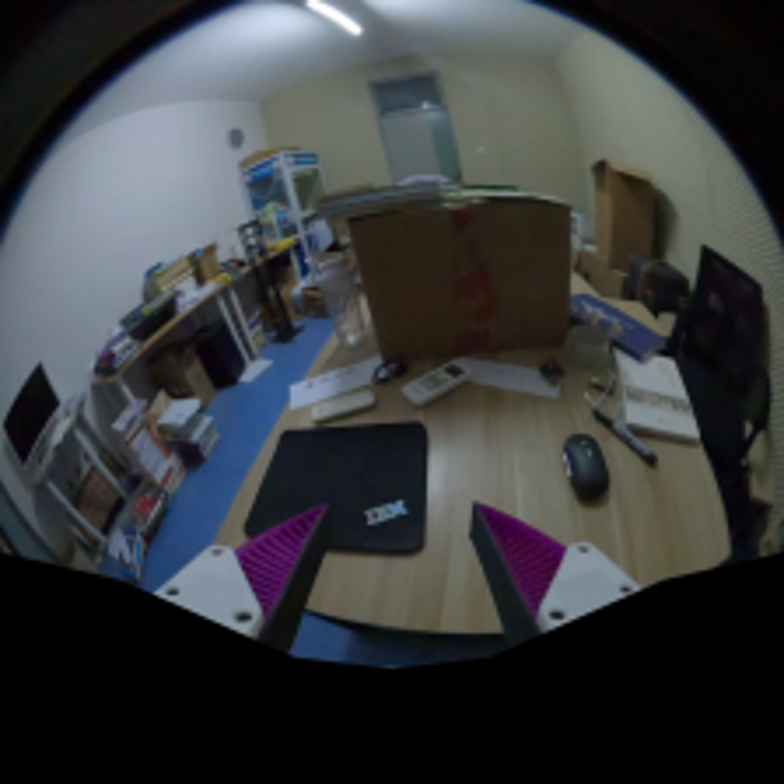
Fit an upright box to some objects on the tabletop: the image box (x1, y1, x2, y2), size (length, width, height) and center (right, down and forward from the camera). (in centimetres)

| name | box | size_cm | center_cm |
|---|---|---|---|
| black computer mouse | [564, 434, 609, 500] | [9.2, 5.3, 3.7] | [25.6, 10.1, 34.0] |
| black pen | [592, 410, 658, 466] | [14.2, 3.0, 1.6] | [36.1, 7.2, 36.3] |

